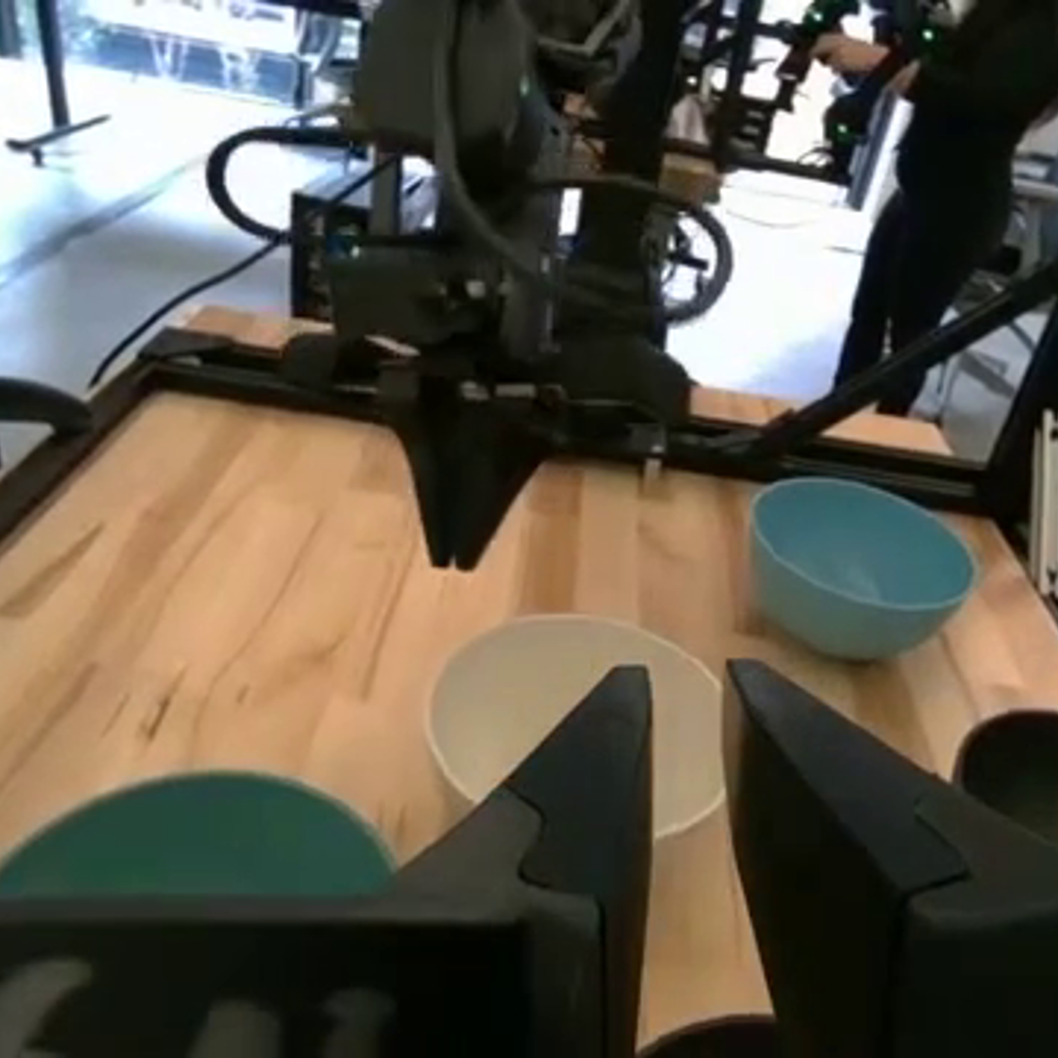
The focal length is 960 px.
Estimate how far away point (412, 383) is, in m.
0.410
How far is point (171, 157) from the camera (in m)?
3.830
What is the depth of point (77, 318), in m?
2.562
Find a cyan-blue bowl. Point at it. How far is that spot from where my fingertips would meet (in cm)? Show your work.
Where the fingertips would meet: at (682, 706), depth ≈ 11.0 cm
Cyan-blue bowl: at (862, 562), depth ≈ 69.3 cm
Forward = object depth - fingertip depth = 69.3 - 11.0 = 58.3 cm
Right of the fingertips ≈ 18.5 cm
Down from the fingertips ≈ -0.2 cm
Total distance = √(forward² + right² + down²) = √(58.3² + 18.5² + (-0.2)²) = 61.2 cm
